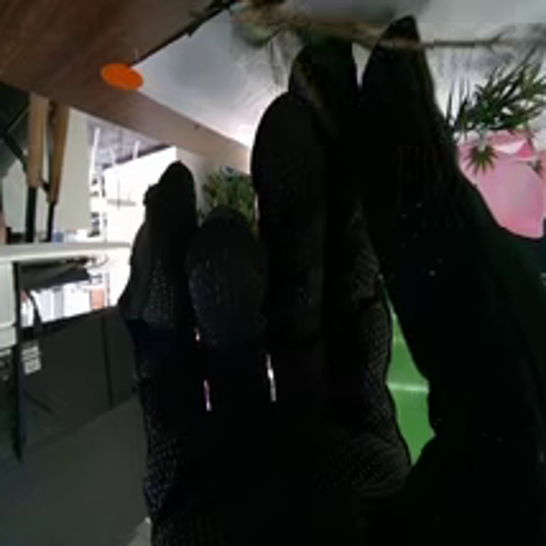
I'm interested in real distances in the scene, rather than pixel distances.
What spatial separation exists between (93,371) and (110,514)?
20.6 centimetres

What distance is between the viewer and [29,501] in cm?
58.7

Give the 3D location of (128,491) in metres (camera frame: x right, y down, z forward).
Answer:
(-0.382, 0.326, 0.763)

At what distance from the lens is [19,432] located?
0.572 metres

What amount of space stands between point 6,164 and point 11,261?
0.463 m

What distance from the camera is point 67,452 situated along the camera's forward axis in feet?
2.134

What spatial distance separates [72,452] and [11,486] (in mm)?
108

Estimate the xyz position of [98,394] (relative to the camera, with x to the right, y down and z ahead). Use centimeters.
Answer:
(-43.6, 17.0, 71.7)

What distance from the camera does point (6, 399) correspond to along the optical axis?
561 millimetres

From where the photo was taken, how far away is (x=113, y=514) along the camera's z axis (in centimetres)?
72.5

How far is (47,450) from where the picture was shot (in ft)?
2.029

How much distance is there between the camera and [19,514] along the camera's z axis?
57.2 cm

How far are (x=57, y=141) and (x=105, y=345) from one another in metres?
0.376

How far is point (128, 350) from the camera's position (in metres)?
0.796

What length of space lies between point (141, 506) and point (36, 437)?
0.283m

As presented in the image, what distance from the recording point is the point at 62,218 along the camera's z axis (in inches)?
68.70

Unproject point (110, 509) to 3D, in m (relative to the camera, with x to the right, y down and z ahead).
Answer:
(-0.405, 0.332, 0.719)
